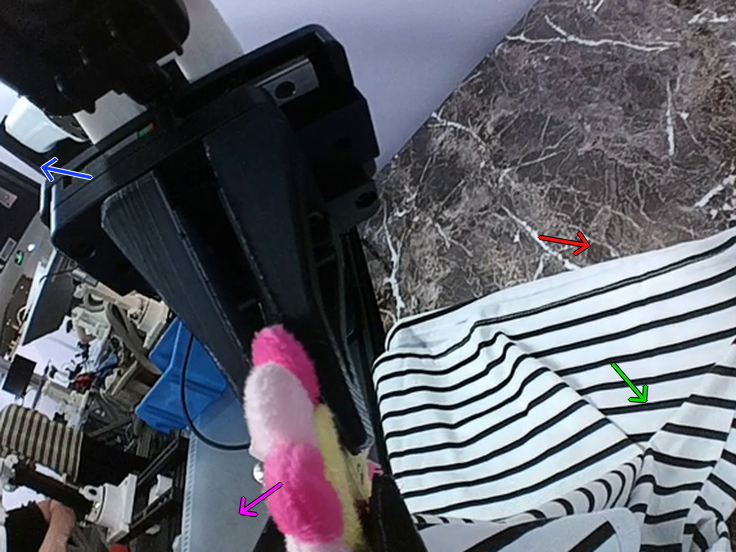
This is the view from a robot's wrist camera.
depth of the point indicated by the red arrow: 319 millimetres
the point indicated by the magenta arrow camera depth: 517 millimetres
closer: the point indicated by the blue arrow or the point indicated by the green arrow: The point indicated by the green arrow
